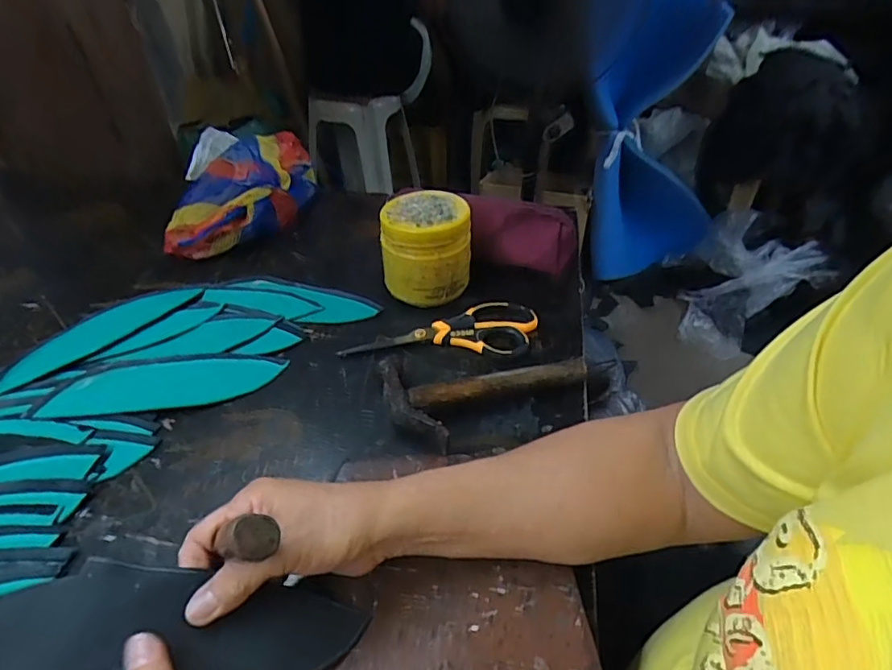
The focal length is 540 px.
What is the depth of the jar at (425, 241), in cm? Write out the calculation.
Edge pixels: (425, 190), (425, 307)
Real span across the line of sight ≈ 13.0 cm
Span in the image = 307 - 190 = 117 px
Distance from the camera = focal length * real span / span in the image = 540 * 13.0 / 117 = 60.0 cm
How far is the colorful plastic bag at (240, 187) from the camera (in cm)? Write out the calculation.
Edge pixels: (164, 234), (315, 171)
Real span across the line of sight ≈ 23.0 cm
Span in the image = sqrt((315 - 164)^2 + (234 - 171)^2) = 164 px
Distance from the camera = focal length * real span / span in the image = 540 * 23.0 / 164 = 75.7 cm
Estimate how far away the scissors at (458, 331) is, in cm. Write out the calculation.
Edge pixels: (339, 351), (527, 349)
Real span across the line of sight ≈ 19.7 cm
Span in the image = sqrt((527 - 339)^2 + (351 - 349)^2) = 188 px
Distance from the camera = focal length * real span / span in the image = 540 * 19.7 / 188 = 56.6 cm
